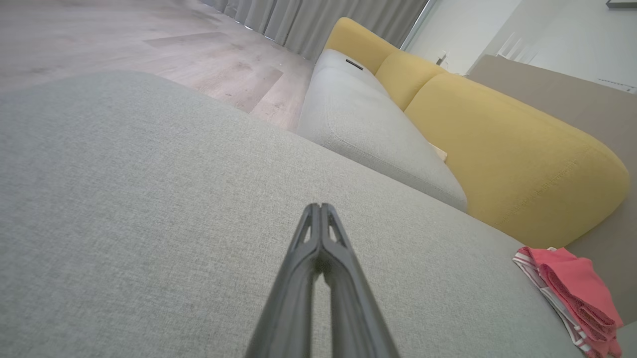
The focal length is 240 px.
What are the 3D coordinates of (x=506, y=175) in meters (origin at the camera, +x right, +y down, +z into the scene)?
(0.597, -0.044, 0.753)

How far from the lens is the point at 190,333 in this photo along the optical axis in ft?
0.480

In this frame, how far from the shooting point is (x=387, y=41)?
10.767ft

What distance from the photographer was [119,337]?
12.9cm

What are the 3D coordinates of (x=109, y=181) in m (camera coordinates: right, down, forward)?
(-0.171, -0.006, 0.193)

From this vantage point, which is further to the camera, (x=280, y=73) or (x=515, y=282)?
(x=280, y=73)

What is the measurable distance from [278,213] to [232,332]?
11.7cm

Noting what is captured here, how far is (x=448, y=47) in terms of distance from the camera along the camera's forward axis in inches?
82.18

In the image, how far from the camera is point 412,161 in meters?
0.729

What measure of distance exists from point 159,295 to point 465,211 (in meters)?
0.875

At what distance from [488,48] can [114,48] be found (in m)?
2.219

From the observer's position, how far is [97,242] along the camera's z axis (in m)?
0.157

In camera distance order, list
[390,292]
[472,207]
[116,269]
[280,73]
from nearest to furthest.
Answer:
1. [116,269]
2. [390,292]
3. [472,207]
4. [280,73]

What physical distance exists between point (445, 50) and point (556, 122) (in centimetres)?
175.1

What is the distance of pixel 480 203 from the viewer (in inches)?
31.40

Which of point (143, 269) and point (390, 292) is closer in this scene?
point (143, 269)

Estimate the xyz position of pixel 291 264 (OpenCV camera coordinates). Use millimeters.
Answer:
(-8, 22, 71)

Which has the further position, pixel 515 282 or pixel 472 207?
pixel 472 207

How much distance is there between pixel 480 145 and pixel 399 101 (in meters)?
0.956

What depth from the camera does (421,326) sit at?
0.228 m

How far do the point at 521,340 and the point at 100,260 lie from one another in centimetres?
42.8

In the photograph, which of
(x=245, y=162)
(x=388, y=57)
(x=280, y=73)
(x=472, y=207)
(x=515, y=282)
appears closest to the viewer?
(x=245, y=162)

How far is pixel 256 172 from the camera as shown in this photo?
0.285m
